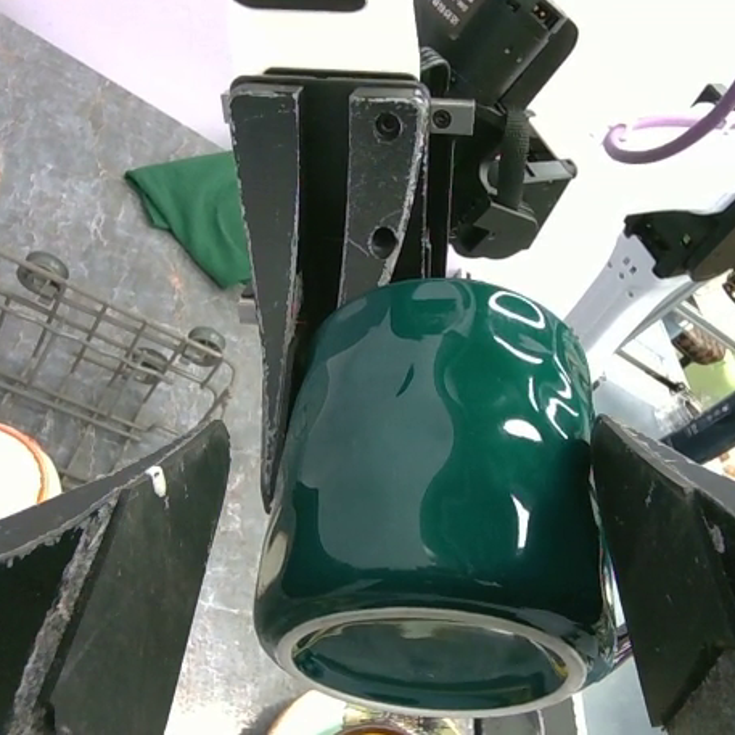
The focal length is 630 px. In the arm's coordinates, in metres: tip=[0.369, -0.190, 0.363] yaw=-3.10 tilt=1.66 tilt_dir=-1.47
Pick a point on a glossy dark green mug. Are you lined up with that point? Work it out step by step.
Glossy dark green mug: at (433, 581)
Going straight down, the gripper lands: below the image
Gap right in the image ≈ 0.000 m
Gap up in the image ≈ -0.041 m (measured in the arm's xy plane; from this camera angle, the point appears above the landing spot)
Image right, in the arm's axes = (cos(yaw), sin(yaw)) = (cos(-3.10), sin(-3.10)) = (-0.999, -0.042)
Image up, in the arm's axes = (-sin(yaw), cos(yaw)) = (0.042, -0.999)
Move = gap right × image right + gap up × image up = 0.000 × (-0.999, -0.042) + (-0.041) × (0.042, -0.999) = (-0.002, 0.041) m
New position = tip + move = (0.369, -0.190) + (-0.002, 0.041) = (0.367, -0.149) m
Length of the move = √((-0.002)² + 0.041²) = 0.041 m
Lined up (within 0.02 m)? 0.041 ≥ 0.02, so no
